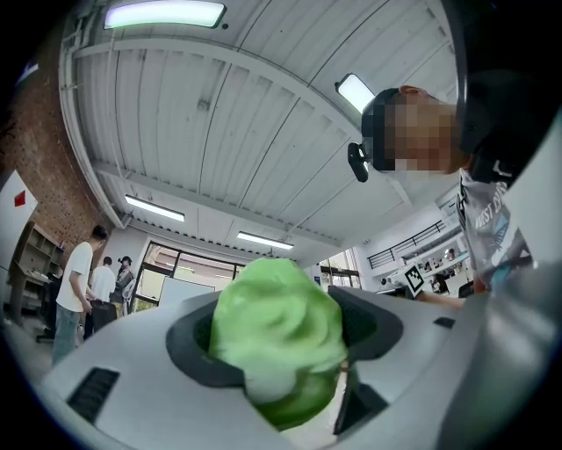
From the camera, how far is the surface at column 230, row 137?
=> 51.9 inches
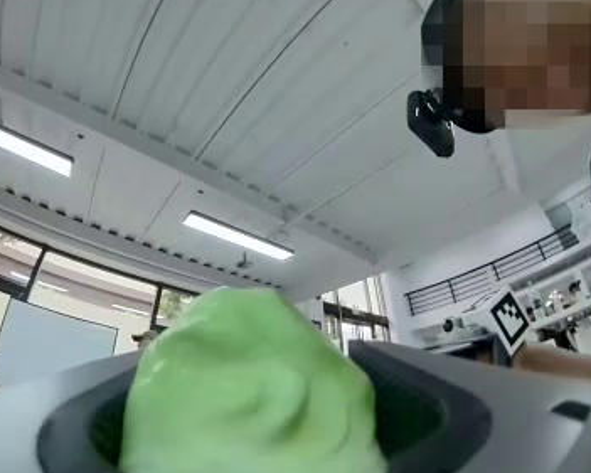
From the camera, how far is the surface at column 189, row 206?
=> 97.8 inches
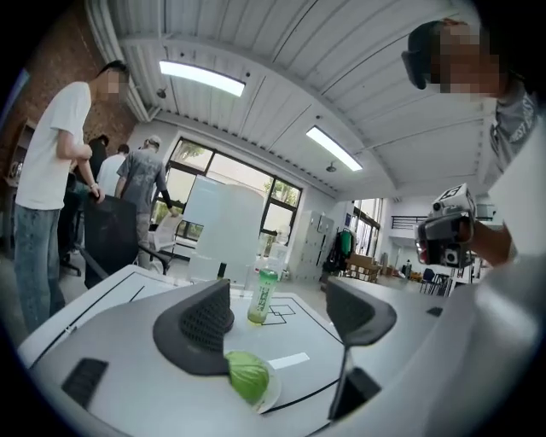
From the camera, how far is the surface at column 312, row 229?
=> 123.8 inches
